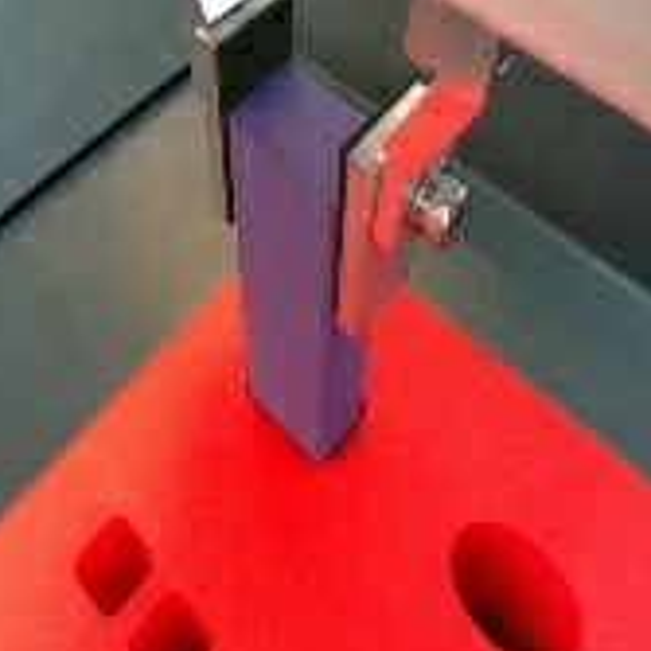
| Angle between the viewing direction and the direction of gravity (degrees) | 40 |
